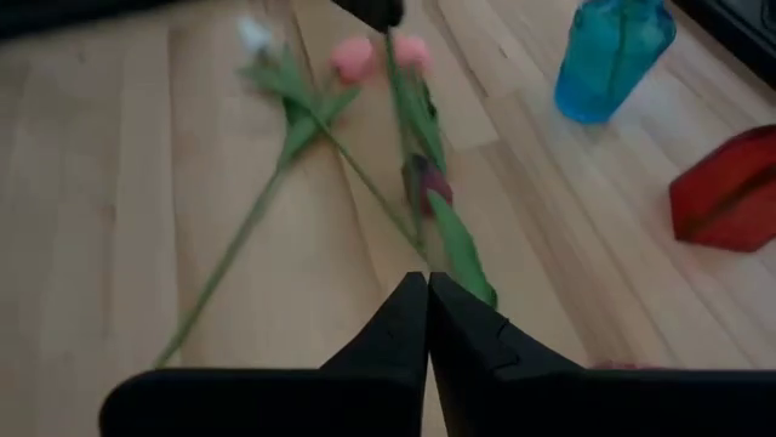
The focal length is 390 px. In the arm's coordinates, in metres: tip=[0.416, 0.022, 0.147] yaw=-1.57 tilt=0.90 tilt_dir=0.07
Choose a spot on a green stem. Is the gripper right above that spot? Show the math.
Green stem: at (257, 211)
Going straight down, the gripper lands at: (428, 376)
Offset right in the image ≈ -0.126 m
Offset up in the image ≈ 0.119 m
Image right, in the arm's axes = (cos(yaw), sin(yaw)) = (cos(-1.57), sin(-1.57)) = (0.001, -1.000)
Image up, in the arm's axes = (-sin(yaw), cos(yaw)) = (1.000, 0.001)
Move = offset right × image right + offset up × image up = -0.126 × (0.001, -1.000) + 0.119 × (1.000, 0.001) = (0.119, 0.126) m
New position = tip + move = (0.416, 0.022) + (0.119, 0.126) = (0.535, 0.148) m
Length of the move = √(0.119² + 0.126²) = 0.173 m
Lined up (within 0.02 m)? 0.173 ≥ 0.02, so no
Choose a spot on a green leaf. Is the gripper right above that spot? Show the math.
Green leaf: at (458, 242)
Going straight down, the gripper lands at: (428, 376)
Offset right in the image ≈ 0.025 m
Offset up in the image ≈ 0.089 m
Image right, in the arm's axes = (cos(yaw), sin(yaw)) = (cos(-1.57), sin(-1.57)) = (0.001, -1.000)
Image up, in the arm's axes = (-sin(yaw), cos(yaw)) = (1.000, 0.001)
Move = offset right × image right + offset up × image up = 0.025 × (0.001, -1.000) + 0.089 × (1.000, 0.001) = (0.089, -0.025) m
New position = tip + move = (0.416, 0.022) + (0.089, -0.025) = (0.505, -0.003) m
Length of the move = √(0.089² + (-0.025)²) = 0.092 m
Lined up (within 0.02 m)? 0.092 ≥ 0.02, so no
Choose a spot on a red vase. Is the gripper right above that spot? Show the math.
Red vase: at (723, 193)
Going straight down, the gripper lands at: (428, 376)
Offset right in the image ≈ 0.193 m
Offset up in the image ≈ 0.102 m
Image right, in the arm's axes = (cos(yaw), sin(yaw)) = (cos(-1.57), sin(-1.57)) = (0.001, -1.000)
Image up, in the arm's axes = (-sin(yaw), cos(yaw)) = (1.000, 0.001)
Move = offset right × image right + offset up × image up = 0.193 × (0.001, -1.000) + 0.102 × (1.000, 0.001) = (0.102, -0.193) m
New position = tip + move = (0.416, 0.022) + (0.102, -0.193) = (0.518, -0.171) m
Length of the move = √(0.102² + (-0.193)²) = 0.218 m
Lined up (within 0.02 m)? 0.218 ≥ 0.02, so no
